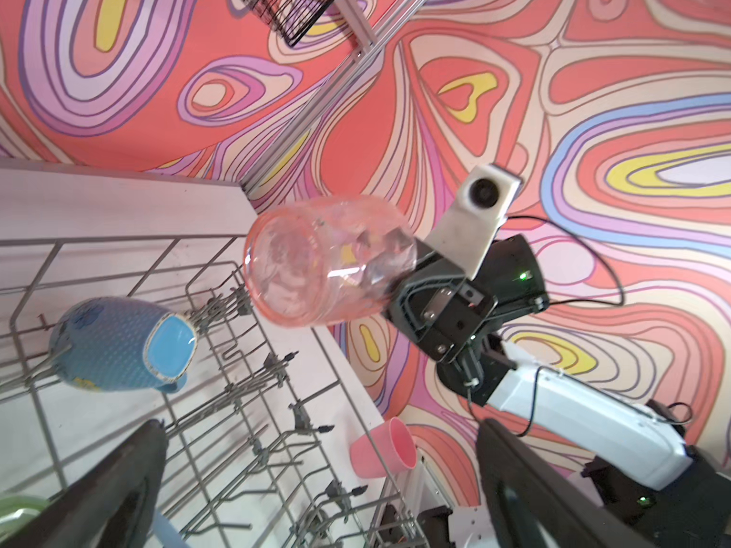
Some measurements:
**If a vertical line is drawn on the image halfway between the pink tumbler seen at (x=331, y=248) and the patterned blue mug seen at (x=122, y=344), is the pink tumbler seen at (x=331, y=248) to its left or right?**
right

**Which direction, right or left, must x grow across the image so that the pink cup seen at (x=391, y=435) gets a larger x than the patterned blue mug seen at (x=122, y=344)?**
right

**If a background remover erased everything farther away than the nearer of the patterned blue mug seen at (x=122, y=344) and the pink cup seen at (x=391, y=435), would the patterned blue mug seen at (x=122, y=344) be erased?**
no

